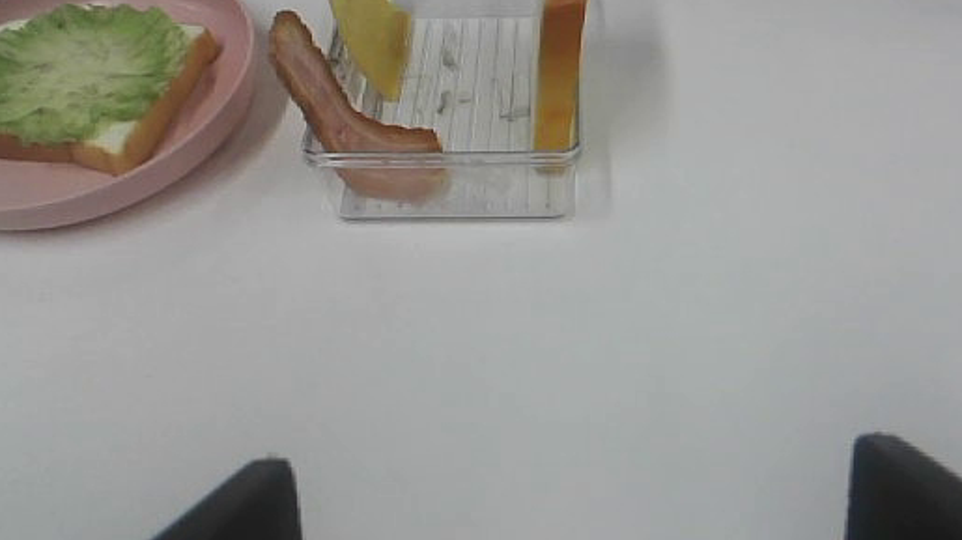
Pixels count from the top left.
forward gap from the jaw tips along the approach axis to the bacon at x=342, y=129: 35cm
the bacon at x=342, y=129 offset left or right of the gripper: left 10cm
